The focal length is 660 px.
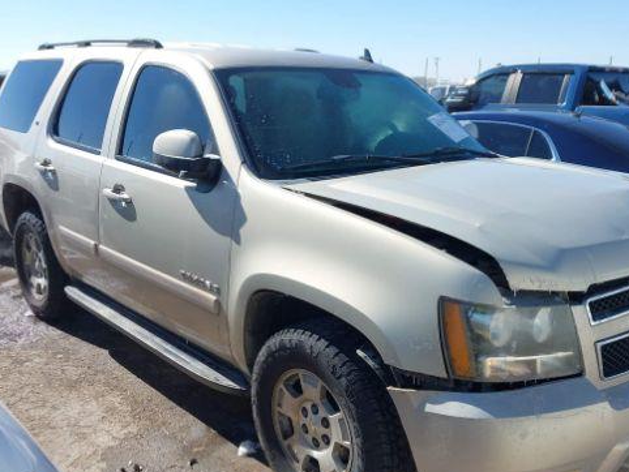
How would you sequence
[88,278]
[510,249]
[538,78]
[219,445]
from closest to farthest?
[510,249]
[219,445]
[88,278]
[538,78]

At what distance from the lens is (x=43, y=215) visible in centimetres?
445

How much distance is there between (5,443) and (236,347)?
5.36ft

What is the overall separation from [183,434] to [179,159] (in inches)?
57.6

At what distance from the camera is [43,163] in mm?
4324

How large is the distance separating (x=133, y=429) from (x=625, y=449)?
243cm

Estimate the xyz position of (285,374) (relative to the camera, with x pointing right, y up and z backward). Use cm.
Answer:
(-12, -57, -268)

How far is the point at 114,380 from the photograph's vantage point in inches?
159

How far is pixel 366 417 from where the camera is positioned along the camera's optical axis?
2276 millimetres

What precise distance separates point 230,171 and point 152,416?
5.04ft

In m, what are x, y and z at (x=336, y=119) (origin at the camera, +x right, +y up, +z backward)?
(0.11, 0.59, -3.35)

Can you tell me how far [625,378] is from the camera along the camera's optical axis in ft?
7.23

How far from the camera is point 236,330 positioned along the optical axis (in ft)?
9.46

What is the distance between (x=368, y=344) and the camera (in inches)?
93.2

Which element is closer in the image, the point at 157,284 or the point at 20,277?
the point at 157,284

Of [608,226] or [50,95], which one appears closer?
[608,226]

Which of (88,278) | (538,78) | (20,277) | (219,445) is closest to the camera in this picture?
(219,445)

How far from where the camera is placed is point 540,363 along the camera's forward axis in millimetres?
2064

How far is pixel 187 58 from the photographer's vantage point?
3.38 meters

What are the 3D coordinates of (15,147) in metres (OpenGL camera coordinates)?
(-2.11, 0.62, -4.77)

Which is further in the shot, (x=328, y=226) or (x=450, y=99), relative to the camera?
(x=450, y=99)

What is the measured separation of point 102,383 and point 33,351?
77cm

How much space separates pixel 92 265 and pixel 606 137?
4259 millimetres
